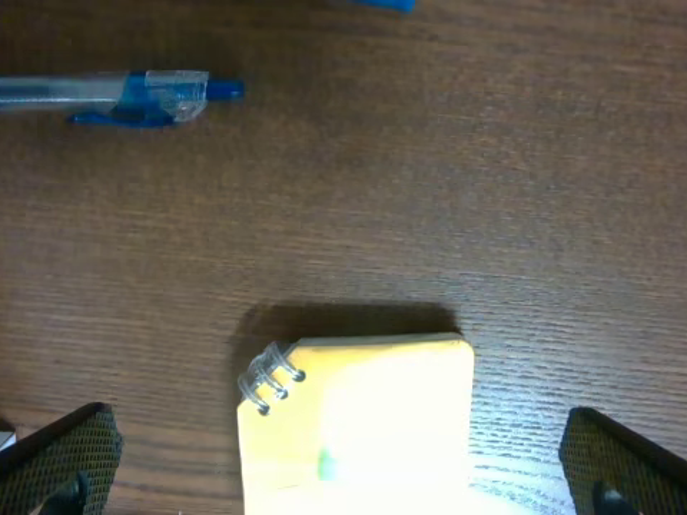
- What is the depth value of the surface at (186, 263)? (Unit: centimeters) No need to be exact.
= 16
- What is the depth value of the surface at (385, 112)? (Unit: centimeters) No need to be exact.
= 15
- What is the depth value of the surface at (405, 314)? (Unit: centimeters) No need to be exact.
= 17
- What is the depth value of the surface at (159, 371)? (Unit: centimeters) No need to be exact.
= 17
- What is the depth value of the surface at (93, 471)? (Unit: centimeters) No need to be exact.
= 9
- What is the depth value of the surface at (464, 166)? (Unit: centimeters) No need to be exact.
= 16
